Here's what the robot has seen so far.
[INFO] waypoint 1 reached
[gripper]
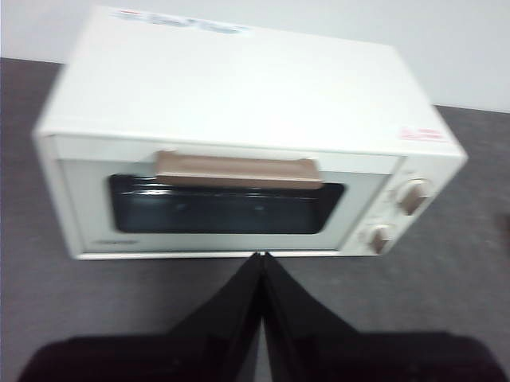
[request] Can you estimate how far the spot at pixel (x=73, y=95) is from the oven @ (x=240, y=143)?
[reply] 14.1 centimeters
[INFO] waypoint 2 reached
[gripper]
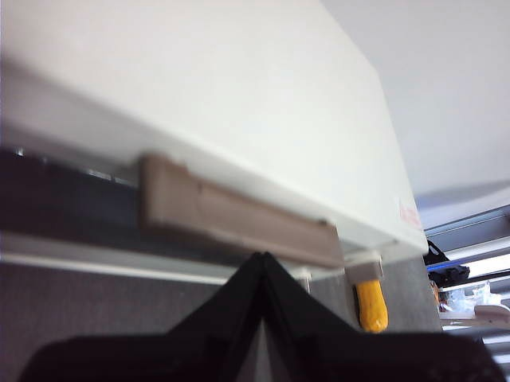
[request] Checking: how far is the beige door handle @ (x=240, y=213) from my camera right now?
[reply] 16.2 centimeters
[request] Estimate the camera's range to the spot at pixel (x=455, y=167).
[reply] 109.4 centimeters
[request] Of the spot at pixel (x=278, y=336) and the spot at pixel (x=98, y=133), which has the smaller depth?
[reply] the spot at pixel (x=278, y=336)
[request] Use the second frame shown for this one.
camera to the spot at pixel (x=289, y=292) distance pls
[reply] 9.7 centimeters
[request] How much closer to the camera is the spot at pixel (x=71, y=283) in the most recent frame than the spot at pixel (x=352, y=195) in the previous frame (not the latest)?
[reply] 8.5 centimeters
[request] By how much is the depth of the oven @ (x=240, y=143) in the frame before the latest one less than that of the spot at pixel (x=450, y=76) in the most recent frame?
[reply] 43.5 centimeters
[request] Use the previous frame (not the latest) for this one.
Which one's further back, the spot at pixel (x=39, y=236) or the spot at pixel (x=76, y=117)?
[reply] the spot at pixel (x=39, y=236)
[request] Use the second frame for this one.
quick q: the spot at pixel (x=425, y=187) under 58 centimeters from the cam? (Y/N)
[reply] N
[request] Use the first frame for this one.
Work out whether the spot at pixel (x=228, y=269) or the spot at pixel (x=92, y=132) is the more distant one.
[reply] the spot at pixel (x=228, y=269)
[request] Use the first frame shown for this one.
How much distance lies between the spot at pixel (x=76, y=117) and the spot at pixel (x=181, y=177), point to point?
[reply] 9.3 centimeters
